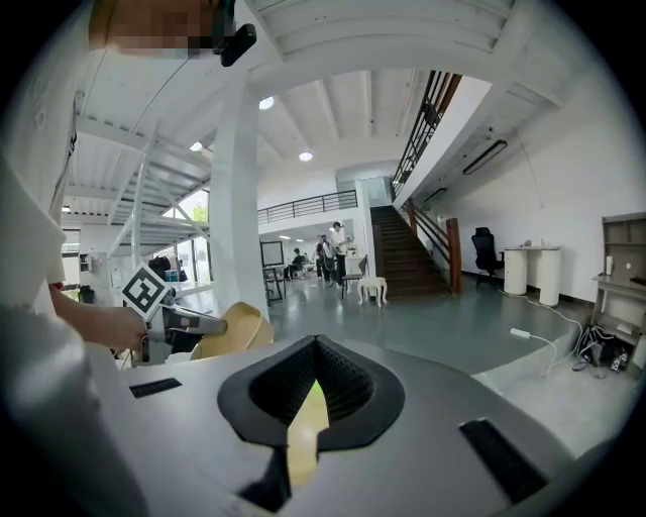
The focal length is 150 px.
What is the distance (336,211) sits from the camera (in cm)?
609.0

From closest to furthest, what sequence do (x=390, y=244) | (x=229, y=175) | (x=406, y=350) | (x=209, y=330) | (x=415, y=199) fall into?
(x=209, y=330) < (x=229, y=175) < (x=406, y=350) < (x=390, y=244) < (x=415, y=199)

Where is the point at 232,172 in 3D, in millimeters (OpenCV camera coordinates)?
(-550, -532, 786)

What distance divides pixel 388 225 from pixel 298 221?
12.064 feet

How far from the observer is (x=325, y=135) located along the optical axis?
18.054 ft

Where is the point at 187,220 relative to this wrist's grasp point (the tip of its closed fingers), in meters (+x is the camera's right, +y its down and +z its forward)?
(-0.823, -0.287, 0.637)

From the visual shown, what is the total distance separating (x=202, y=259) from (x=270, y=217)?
343.3 cm

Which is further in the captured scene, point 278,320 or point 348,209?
point 348,209

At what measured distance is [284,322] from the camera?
2047 mm

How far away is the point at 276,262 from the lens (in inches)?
114.06

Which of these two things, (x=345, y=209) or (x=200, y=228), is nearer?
(x=200, y=228)

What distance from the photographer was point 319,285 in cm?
427.1

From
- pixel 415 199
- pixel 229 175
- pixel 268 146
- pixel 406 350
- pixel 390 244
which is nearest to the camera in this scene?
pixel 229 175

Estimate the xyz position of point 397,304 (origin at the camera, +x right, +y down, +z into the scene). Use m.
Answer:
(1.154, 0.706, 2.160)

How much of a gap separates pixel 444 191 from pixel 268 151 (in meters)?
6.696

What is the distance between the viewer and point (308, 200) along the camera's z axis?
637.2 cm

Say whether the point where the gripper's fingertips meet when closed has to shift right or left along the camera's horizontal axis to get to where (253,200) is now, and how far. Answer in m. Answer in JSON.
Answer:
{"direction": "left", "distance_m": 0.476}

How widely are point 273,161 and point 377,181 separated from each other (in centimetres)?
497.1

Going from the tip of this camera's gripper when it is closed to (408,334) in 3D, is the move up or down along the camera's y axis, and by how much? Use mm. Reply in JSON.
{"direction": "down", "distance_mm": 716}

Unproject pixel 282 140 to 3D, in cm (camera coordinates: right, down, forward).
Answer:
(-163.1, -480.2, 521.0)

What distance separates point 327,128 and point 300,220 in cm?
403.3

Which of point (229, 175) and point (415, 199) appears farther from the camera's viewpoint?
point (415, 199)

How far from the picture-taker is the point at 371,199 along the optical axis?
253.66 inches

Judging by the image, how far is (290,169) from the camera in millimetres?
6510

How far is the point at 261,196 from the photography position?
271.29 inches

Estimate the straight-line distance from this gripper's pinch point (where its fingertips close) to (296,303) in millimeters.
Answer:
2907

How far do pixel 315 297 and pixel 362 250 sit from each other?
4.823 feet
